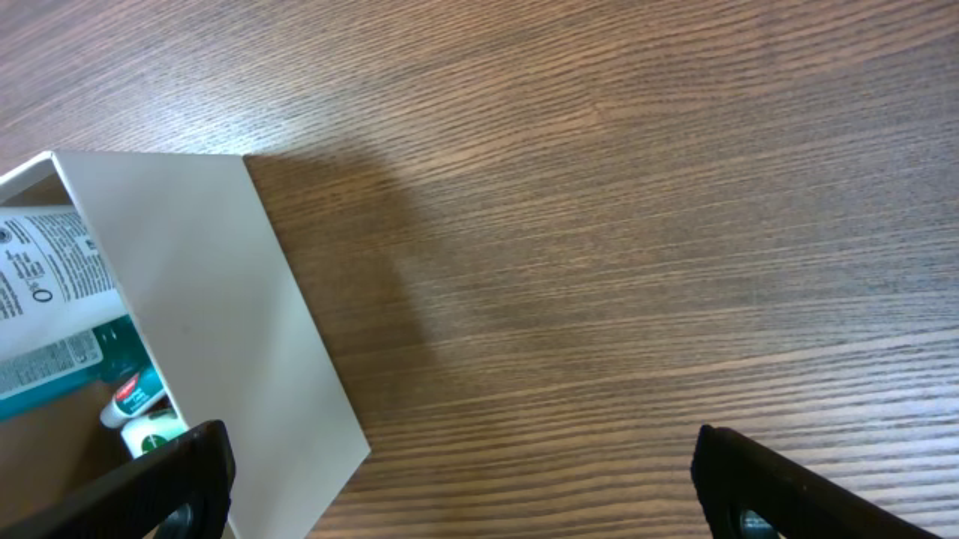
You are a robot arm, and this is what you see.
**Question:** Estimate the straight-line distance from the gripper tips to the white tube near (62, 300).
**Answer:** approximately 18.3 cm

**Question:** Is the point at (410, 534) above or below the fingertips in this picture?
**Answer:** below

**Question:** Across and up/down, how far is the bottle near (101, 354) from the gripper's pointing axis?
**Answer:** left 20.4 cm / down 8.0 cm

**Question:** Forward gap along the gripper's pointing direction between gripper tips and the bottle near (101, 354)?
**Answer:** approximately 14.5 cm

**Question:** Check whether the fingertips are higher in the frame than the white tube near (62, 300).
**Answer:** no

